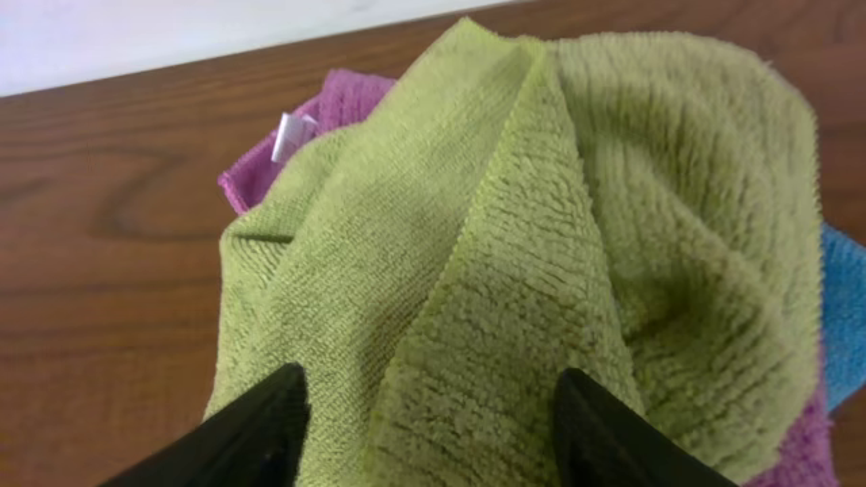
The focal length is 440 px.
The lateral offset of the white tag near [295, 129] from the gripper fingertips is 2.3 inches to the left.
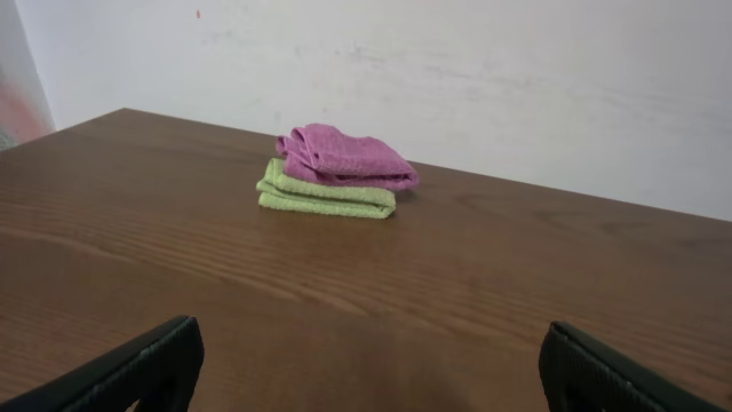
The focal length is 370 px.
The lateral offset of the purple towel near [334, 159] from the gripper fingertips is 1.5 inches to the left.
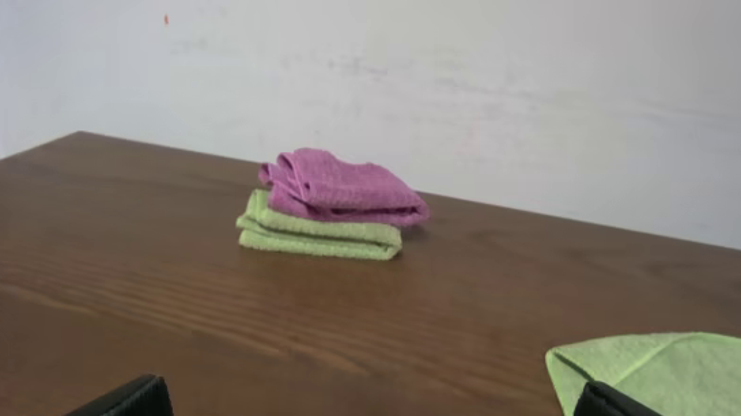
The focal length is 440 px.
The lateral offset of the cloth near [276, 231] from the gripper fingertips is 3.6 inches to the left.
